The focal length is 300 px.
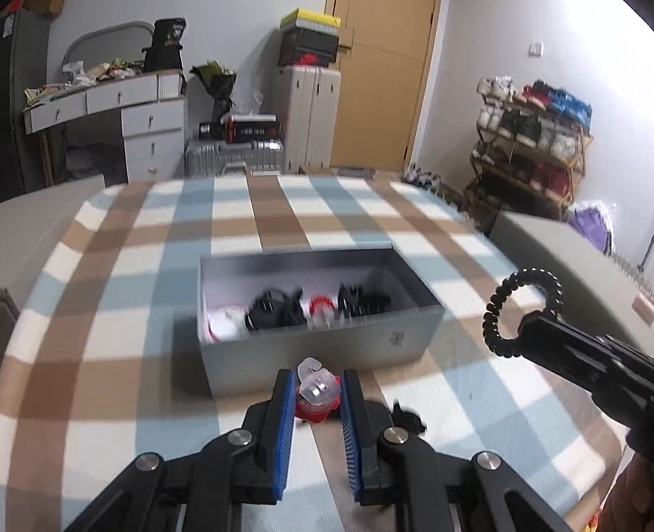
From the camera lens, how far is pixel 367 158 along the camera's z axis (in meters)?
2.33

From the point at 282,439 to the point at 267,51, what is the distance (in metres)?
2.15

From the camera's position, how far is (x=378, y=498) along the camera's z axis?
0.06m

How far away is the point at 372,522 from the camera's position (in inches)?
5.30

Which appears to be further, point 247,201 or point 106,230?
point 247,201

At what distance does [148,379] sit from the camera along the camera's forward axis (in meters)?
0.20

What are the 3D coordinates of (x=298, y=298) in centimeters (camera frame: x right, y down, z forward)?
(-2.3, 2.7, 24.5)

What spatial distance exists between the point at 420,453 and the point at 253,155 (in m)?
1.43

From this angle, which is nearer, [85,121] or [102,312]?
[102,312]

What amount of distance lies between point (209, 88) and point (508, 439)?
76.31 inches

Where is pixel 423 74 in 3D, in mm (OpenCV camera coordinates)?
(768, -1554, 1998)

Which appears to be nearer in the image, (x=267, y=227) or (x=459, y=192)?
(x=267, y=227)

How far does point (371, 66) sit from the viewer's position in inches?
73.73

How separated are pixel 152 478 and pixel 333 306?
22.7 cm

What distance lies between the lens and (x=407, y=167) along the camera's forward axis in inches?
96.40

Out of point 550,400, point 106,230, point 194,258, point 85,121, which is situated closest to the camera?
point 550,400

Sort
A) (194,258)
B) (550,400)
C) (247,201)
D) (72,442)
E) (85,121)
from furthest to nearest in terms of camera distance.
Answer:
1. (85,121)
2. (247,201)
3. (194,258)
4. (550,400)
5. (72,442)

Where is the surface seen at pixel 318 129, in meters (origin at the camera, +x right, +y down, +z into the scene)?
(-0.042, -0.756, 1.566)

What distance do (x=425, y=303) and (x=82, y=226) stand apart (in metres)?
0.47

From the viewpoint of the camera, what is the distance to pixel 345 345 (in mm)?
201

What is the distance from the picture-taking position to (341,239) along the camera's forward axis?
16.52 inches

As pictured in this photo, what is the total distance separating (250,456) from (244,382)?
129mm

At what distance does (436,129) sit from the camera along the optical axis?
216.0 cm
